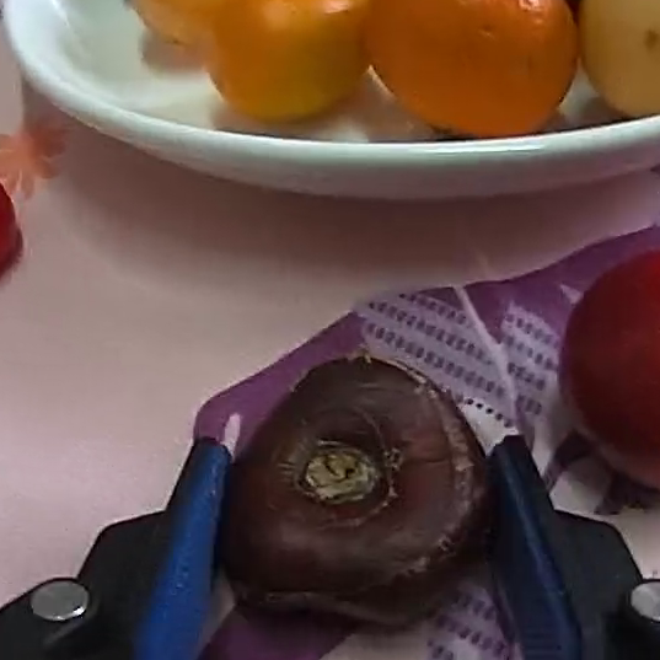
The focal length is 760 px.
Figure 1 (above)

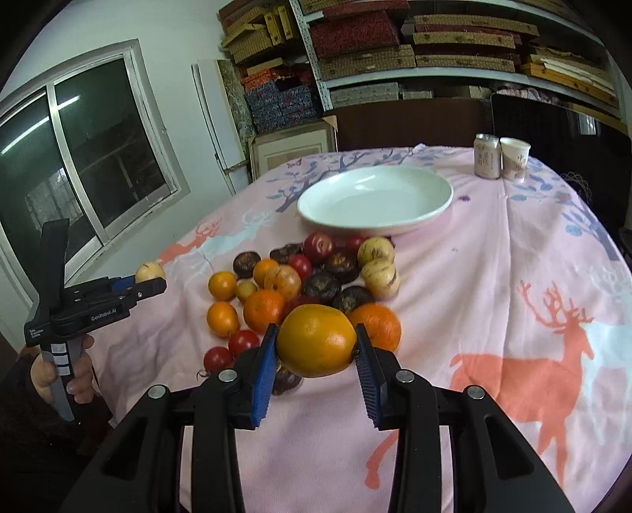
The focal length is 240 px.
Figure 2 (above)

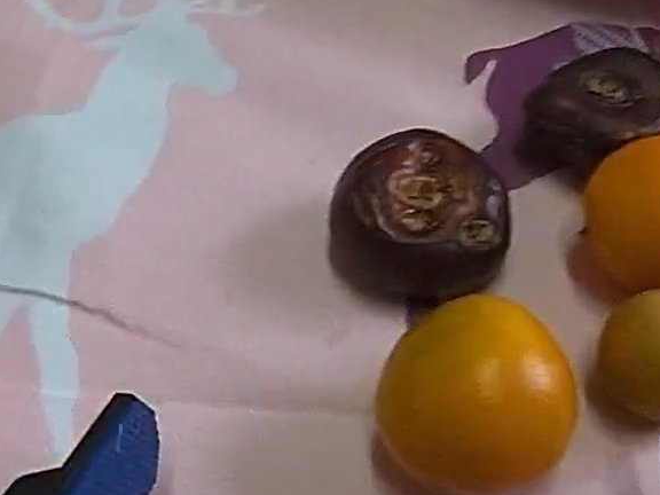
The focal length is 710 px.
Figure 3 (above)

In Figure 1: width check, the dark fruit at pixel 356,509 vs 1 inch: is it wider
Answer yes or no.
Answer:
Yes
